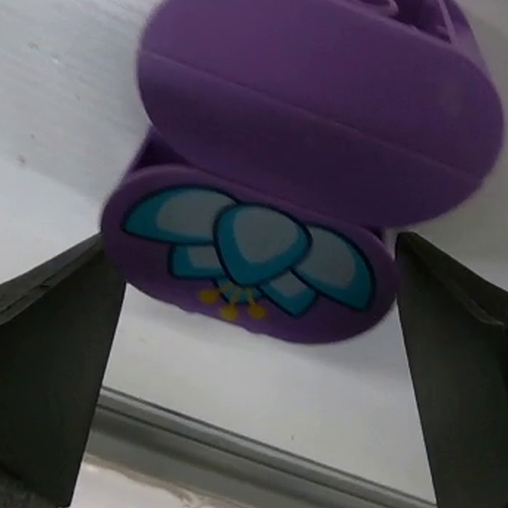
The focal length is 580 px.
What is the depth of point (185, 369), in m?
0.19
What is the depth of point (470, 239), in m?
0.15
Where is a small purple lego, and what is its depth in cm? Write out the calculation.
Location: (321, 98)
Edge pixels: (138, 74), (451, 208)
Apparent size = √((451 − 138)² + (208 − 74)²) = 340 px
Real size ≈ 6.0 cm
Distance from the camera = focal length × real size / apparent size = 580 × 6.0 / 340 = 10.2 cm
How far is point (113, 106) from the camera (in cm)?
13.7
